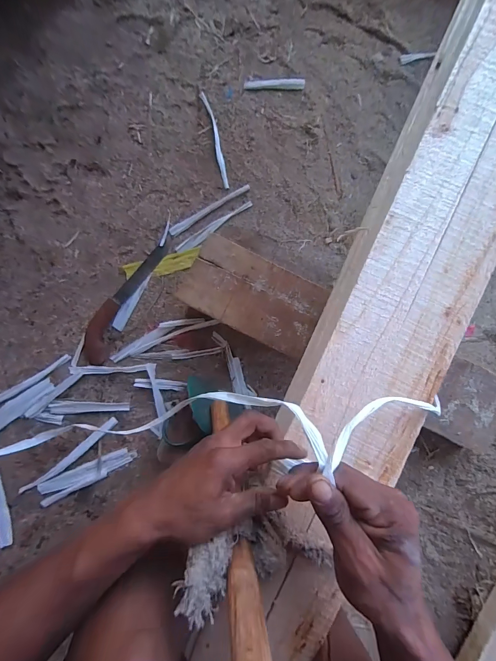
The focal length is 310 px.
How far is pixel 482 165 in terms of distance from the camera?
33.0 cm

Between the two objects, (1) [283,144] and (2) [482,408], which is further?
(1) [283,144]

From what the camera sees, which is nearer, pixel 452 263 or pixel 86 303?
pixel 452 263

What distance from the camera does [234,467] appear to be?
0.876ft

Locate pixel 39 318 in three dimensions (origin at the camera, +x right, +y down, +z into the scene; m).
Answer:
(-0.404, -0.022, 0.603)

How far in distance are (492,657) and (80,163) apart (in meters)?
1.10

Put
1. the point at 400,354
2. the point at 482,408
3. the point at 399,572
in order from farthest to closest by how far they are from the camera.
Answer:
the point at 482,408 > the point at 400,354 > the point at 399,572

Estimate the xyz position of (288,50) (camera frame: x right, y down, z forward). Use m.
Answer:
(0.079, -0.541, 0.600)

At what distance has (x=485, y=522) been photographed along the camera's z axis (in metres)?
0.52

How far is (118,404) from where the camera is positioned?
1.975 feet

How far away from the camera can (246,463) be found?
270 millimetres

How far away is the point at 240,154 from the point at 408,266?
421 mm

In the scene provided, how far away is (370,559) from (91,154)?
750 mm

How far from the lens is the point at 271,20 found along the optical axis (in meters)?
0.60

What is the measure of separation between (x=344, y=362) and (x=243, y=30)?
685mm

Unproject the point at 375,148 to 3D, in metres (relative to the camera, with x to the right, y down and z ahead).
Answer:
(0.239, -0.343, 0.585)

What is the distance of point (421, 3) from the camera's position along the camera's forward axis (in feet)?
1.90

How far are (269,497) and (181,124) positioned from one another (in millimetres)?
658

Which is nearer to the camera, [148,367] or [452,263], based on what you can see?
[452,263]

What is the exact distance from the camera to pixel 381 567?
202 millimetres

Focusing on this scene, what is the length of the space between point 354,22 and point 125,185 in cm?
53.5

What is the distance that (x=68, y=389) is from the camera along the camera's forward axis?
23.14 inches

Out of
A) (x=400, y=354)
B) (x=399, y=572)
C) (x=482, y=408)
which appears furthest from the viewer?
(x=482, y=408)
